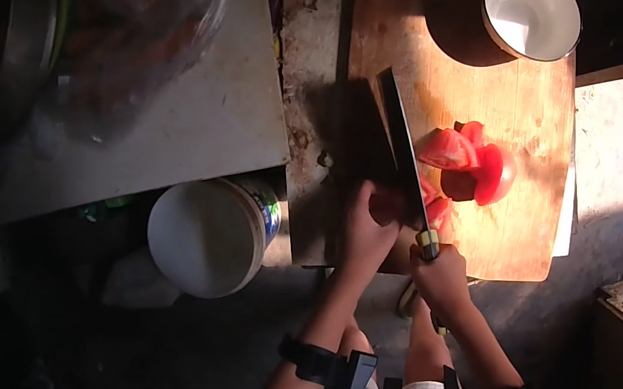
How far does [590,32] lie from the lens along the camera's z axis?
100.6 centimetres

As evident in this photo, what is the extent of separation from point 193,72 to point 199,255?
739 millimetres

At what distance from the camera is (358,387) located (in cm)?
35.4

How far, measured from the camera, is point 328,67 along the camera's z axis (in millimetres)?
486

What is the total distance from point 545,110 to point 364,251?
33.9 cm

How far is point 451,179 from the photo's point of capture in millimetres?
472

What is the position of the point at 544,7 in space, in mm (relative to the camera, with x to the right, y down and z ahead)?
(309, -262, 381)

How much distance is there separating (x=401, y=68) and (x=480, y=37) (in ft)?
0.409

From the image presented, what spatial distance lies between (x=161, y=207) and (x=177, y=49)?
70.8 cm

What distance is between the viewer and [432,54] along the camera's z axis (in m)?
0.448

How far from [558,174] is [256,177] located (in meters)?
0.876

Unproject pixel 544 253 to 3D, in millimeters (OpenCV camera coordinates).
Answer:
(360, 91, 484)

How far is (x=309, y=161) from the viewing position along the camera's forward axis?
50.8cm

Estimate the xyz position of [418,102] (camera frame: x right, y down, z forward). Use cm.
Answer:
(13.9, -12.3, 46.1)

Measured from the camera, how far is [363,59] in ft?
1.503

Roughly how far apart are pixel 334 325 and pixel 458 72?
358mm

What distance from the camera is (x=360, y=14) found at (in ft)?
1.465

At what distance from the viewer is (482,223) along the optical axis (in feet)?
1.588
